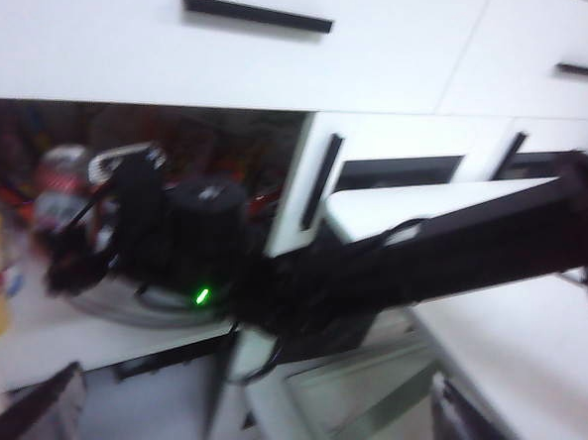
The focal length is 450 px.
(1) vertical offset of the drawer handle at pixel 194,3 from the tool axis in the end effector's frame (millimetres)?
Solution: up: 44
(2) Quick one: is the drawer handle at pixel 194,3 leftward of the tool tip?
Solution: yes
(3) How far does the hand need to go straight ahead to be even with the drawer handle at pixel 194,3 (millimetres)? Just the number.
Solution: 331
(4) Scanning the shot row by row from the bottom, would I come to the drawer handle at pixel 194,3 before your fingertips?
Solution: no
